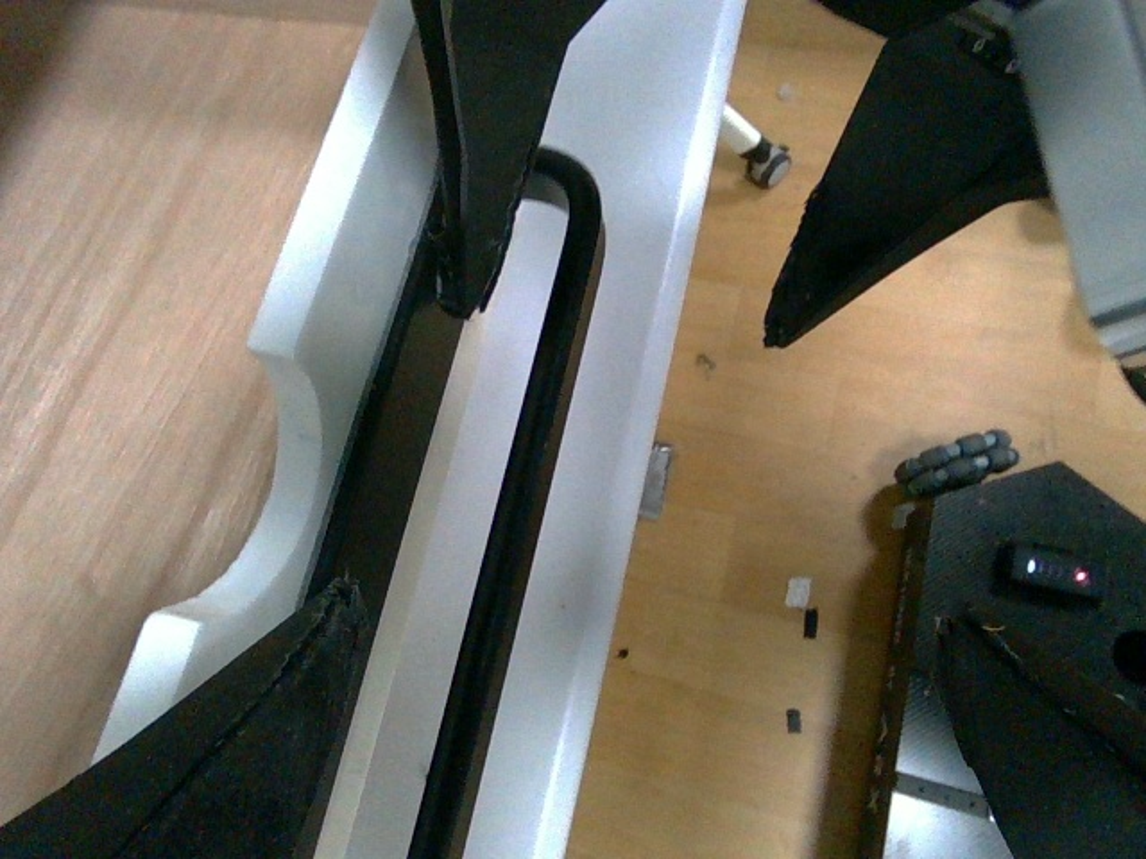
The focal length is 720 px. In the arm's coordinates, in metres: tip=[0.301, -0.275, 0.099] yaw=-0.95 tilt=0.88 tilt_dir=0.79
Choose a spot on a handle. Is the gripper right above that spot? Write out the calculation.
Handle: pixel (539, 466)
Going straight down, the gripper lands at: (701, 682)
Gap right in the image ≈ -0.020 m
Gap up in the image ≈ 0.027 m
Image right, in the arm's axes = (cos(yaw), sin(yaw)) = (cos(-0.95), sin(-0.95)) = (0.582, -0.813)
Image up, in the arm's axes = (-sin(yaw), cos(yaw)) = (0.813, 0.582)
Move = gap right × image right + gap up × image up = -0.020 × (0.582, -0.813) + 0.027 × (0.813, 0.582) = (0.010, 0.032) m
Target = tip + move = (0.301, -0.275) + (0.010, 0.032) = (0.311, -0.243) m
Distance to move = √(0.010² + 0.032²) = 0.034 m
Lined up (within 0.02 m)? 0.034 ≥ 0.02, so no
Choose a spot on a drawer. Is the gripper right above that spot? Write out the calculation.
Drawer: pixel (663, 269)
Going straight down, the gripper lands at: (701, 682)
Gap right in the image ≈ -0.002 m
Gap up in the image ≈ 0.166 m
Image right, in the arm's axes = (cos(yaw), sin(yaw)) = (cos(-0.95), sin(-0.95)) = (0.582, -0.813)
Image up, in the arm's axes = (-sin(yaw), cos(yaw)) = (0.813, 0.582)
Move = gap right × image right + gap up × image up = -0.002 × (0.582, -0.813) + 0.166 × (0.813, 0.582) = (0.134, 0.098) m
Target = tip + move = (0.301, -0.275) + (0.134, 0.098) = (0.435, -0.177) m
Distance to move = √(0.134² + 0.098²) = 0.166 m
Lined up (within 0.02 m)? 0.166 ≥ 0.02, so no
